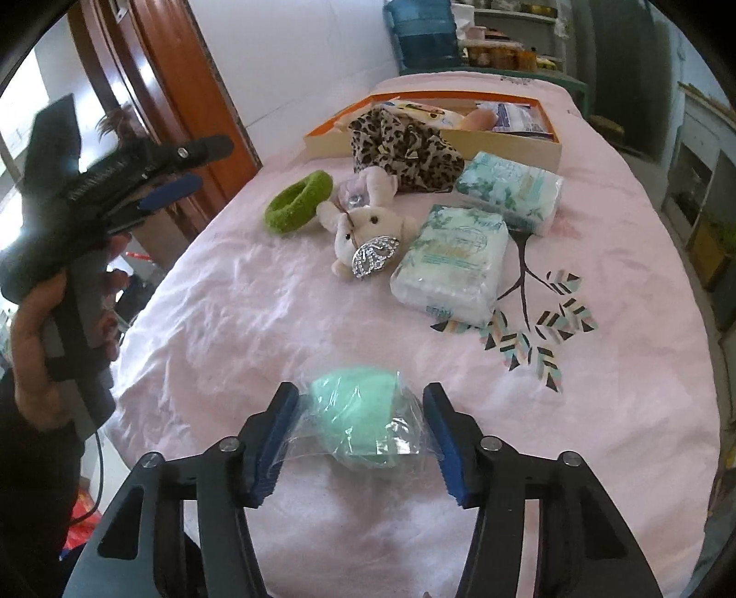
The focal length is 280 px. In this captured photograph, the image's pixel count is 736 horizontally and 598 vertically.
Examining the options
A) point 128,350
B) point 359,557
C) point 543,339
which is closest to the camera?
point 359,557

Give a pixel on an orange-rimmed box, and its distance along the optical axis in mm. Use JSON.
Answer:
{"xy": [529, 143], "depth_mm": 201}

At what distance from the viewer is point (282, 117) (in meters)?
0.402

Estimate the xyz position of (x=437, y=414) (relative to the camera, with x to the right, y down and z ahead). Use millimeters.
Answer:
(25, 34, 92)

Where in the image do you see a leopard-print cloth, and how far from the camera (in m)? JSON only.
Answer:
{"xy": [405, 147], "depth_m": 0.207}

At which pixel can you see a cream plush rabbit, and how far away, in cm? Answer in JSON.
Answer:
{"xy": [368, 230], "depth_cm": 16.6}

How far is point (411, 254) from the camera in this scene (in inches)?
6.28

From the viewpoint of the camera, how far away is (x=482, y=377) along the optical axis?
5.11 inches

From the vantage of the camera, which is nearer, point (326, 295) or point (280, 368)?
point (280, 368)

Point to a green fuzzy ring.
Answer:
(298, 201)

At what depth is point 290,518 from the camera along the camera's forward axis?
0.108 meters

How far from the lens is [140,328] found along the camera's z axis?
221mm

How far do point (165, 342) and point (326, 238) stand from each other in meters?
0.159

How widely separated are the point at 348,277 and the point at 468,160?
0.193 meters

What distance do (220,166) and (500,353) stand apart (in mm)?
409

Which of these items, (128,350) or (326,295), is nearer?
(326,295)

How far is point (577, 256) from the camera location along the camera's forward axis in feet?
0.505

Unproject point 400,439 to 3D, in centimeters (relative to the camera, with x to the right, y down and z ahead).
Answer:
(1.3, 4.3, 9.0)

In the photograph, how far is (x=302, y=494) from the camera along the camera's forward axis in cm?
11.5

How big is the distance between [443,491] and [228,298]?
195 millimetres

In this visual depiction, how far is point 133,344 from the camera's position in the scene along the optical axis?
207mm
